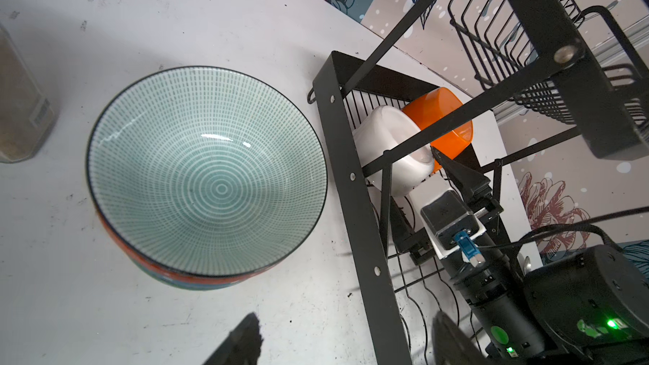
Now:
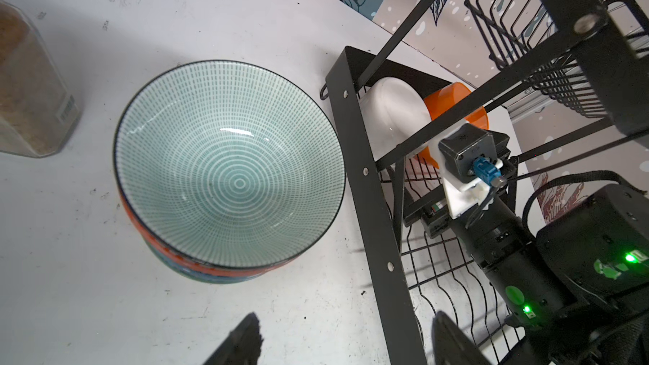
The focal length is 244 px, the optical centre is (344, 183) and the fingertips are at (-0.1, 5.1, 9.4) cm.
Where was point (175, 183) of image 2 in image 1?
[153, 190]
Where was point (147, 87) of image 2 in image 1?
[123, 94]
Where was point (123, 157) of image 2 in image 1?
[97, 165]
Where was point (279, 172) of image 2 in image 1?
[262, 177]
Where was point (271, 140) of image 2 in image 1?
[254, 145]
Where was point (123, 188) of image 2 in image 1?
[96, 198]
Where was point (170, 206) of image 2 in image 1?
[147, 214]
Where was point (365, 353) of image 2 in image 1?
[351, 354]
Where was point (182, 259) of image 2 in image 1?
[159, 269]
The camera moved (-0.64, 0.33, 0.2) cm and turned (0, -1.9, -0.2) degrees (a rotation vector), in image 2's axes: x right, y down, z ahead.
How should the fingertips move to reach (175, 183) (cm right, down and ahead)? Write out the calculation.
Match in image 1: (153, 190)
Lens distortion: small
Without the rotation = (153, 190) rotated by (0, 1.9, 0.2) degrees = (166, 189)
Parallax in x = 166 - 175 = -9 px, too small to triangulate
Depth by eye ≈ 14.0 cm
Right of the camera = (x - centre x) * depth / focal length = (175 - 344) * 14.0 / 244 = -9.7 cm
Down from the camera = (y - centre y) * depth / focal length = (183 - 183) * 14.0 / 244 = 0.0 cm
Offset = (right, down, depth) - fingertips = (-9.7, 0.0, 14.0) - (-0.1, 5.1, 9.4) = (-9.6, -5.1, 4.6) cm
Between the fingers? no
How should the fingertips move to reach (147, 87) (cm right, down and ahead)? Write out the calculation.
Match in image 1: (123, 94)
Lens distortion: small
Without the rotation = (123, 94) rotated by (0, 1.9, 0.2) degrees = (138, 96)
Parallax in x = 138 - 147 = -9 px, too small to triangulate
Depth by eye ≈ 11.7 cm
Right of the camera ≈ -9.5 cm
Down from the camera ≈ -4.3 cm
Offset = (right, down, depth) - fingertips = (-9.5, -4.3, 11.7) - (-0.1, 5.1, 9.4) = (-9.4, -9.4, 2.3) cm
Between the fingers? no
